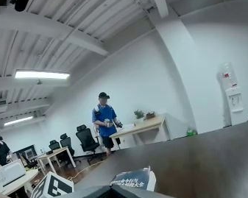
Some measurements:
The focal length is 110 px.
As the crow flies, the book at (x=132, y=180) to the point at (x=120, y=119) is 9 feet.
In camera coordinates, the book at (x=132, y=180) has a depth of 1 foot.
From where the picture was taken, the point at (x=94, y=103) is about 11 feet away.
Ranking the point at (x=120, y=119) and the point at (x=160, y=33) by depth, the farther comes out as the point at (x=120, y=119).
Measured from the camera, the farther of the point at (x=171, y=168) and the point at (x=73, y=102) is the point at (x=73, y=102).
In this image, the depth of the point at (x=176, y=95) is roughly 8 feet.
The point at (x=139, y=116) and the point at (x=73, y=102) are 8 feet apart.
The point at (x=139, y=116) appears at a camera distance of 8 feet.
